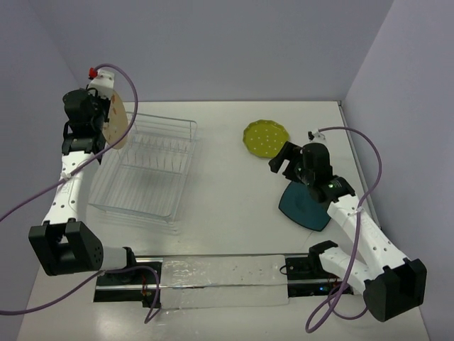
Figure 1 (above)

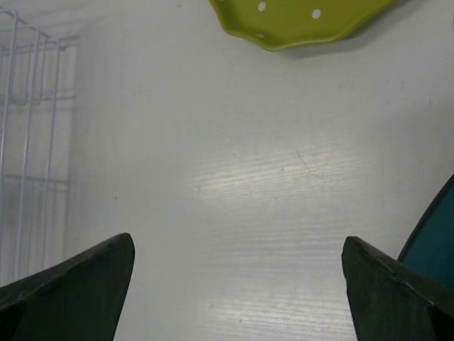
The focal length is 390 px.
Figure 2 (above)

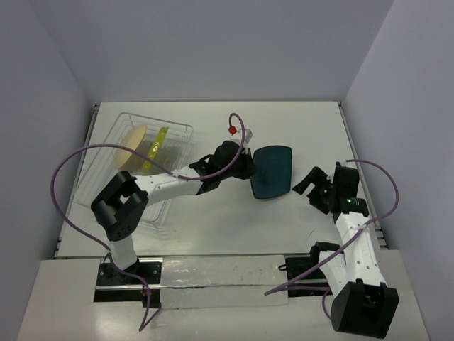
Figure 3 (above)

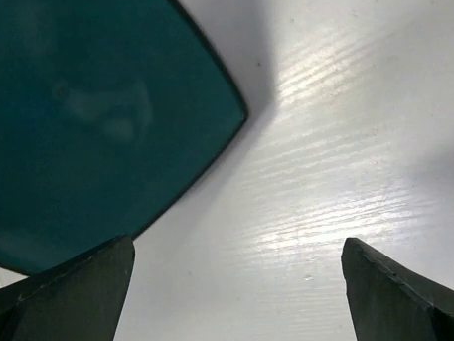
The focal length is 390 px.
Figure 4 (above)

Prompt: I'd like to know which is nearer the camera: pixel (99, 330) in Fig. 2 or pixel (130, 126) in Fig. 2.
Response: Pixel (99, 330) in Fig. 2.

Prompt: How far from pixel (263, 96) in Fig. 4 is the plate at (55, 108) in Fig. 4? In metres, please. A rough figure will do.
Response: 0.11 meters.

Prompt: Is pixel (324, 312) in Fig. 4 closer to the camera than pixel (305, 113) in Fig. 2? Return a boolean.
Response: True

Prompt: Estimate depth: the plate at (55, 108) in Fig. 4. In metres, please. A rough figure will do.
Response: 0.20 meters.

